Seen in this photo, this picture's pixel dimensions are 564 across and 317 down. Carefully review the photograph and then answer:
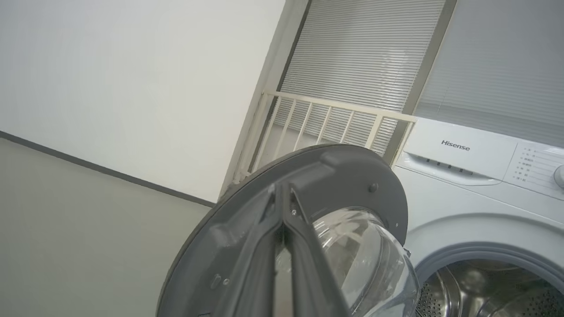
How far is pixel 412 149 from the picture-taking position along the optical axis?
0.52m

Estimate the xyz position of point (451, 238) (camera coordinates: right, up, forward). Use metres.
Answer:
(0.374, -0.150, 0.465)

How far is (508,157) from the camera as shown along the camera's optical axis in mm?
404

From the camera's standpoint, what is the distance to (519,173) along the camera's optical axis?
0.39 metres

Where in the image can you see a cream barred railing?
(334,105)

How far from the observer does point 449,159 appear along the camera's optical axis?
1.533ft

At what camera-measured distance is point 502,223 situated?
1.358 feet

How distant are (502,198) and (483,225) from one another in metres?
0.07

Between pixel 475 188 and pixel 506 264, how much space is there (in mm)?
163

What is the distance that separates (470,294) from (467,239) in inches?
5.09

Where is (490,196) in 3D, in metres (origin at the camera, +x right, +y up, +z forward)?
(0.423, -0.051, 0.422)

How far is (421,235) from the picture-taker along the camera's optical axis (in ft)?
1.64

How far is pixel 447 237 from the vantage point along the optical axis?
1.546ft

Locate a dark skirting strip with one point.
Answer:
[105,171]

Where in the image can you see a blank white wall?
[131,79]

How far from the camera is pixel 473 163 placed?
0.44 meters

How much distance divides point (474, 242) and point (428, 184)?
0.487 feet
